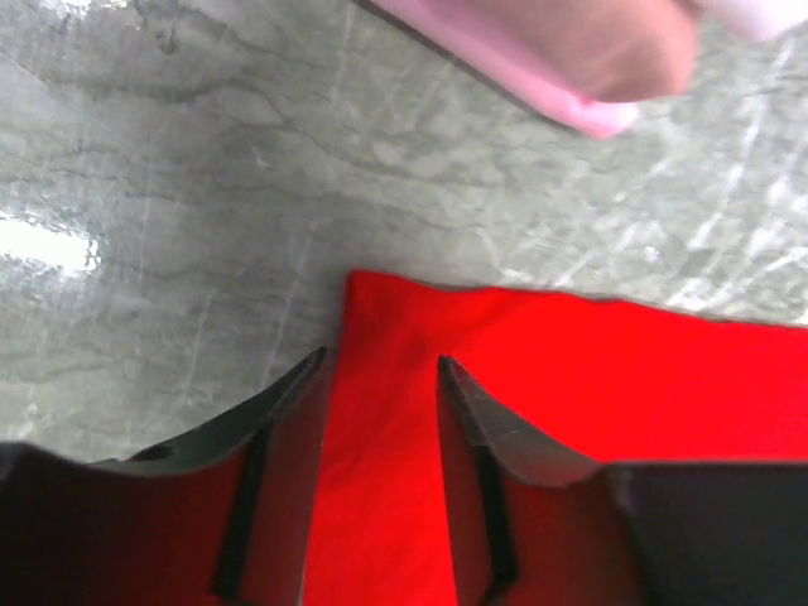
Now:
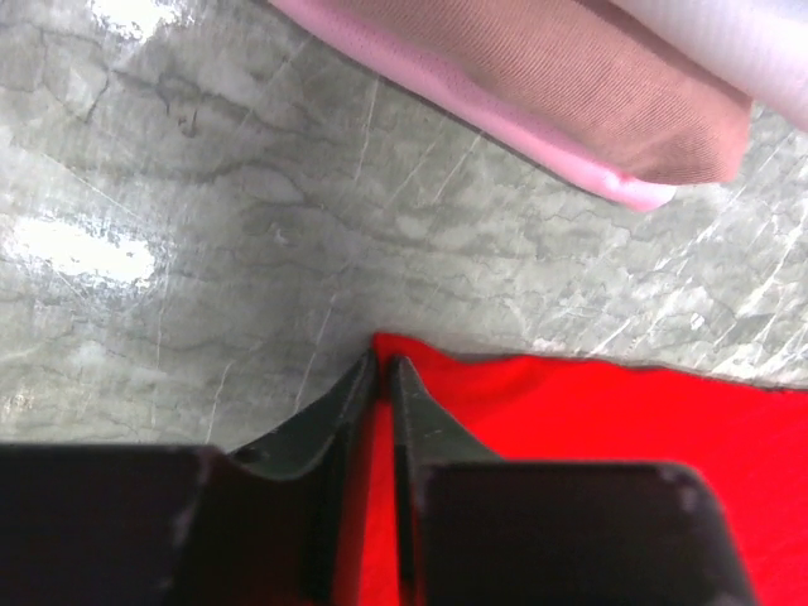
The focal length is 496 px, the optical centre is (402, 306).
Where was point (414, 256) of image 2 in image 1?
[390, 183]
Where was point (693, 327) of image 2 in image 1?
[649, 260]
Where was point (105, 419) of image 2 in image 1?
[87, 350]
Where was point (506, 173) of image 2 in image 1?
[476, 102]
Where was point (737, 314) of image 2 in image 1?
[688, 248]
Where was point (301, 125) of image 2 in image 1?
[278, 46]
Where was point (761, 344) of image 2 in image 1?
[709, 277]
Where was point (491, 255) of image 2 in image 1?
[462, 184]
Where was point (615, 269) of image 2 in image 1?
[577, 201]
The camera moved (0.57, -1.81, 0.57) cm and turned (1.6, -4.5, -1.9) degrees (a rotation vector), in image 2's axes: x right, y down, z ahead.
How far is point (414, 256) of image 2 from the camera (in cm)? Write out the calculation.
Same point in image 1: (390, 183)
Lens distortion: small
With the camera's turn undone = (390, 183) rotated by (-1.6, 4.5, 1.9) degrees = (433, 198)
Parallax in y = 198 − 256 = -58 px
Pixels from centre = 198 − 306 = -108 px
Depth = (focal length × move down − pixels from centre × move ahead) ÷ parallax = (496 × (-1.81) − (-108) × 0.57) ÷ (-58) = (-897.76 − (-61.56)) ÷ (-58) = -836.2 ÷ (-58) = 14.4 cm
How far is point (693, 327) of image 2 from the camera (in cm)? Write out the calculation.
Same point in image 1: (649, 260)
Lens distortion: small
With the camera's turn undone = (649, 260) rotated by (-1.6, 4.5, 1.9) degrees = (700, 281)
Parallax in y = 281 − 327 = -46 px
Pixels from centre = 281 − 306 = -25 px
Depth = (focal length × move down − pixels from centre × move ahead) ÷ parallax = (496 × (-1.81) − (-25) × 0.57) ÷ (-46) = (-897.76 − (-14.25)) ÷ (-46) = -883.51 ÷ (-46) = 19.2 cm
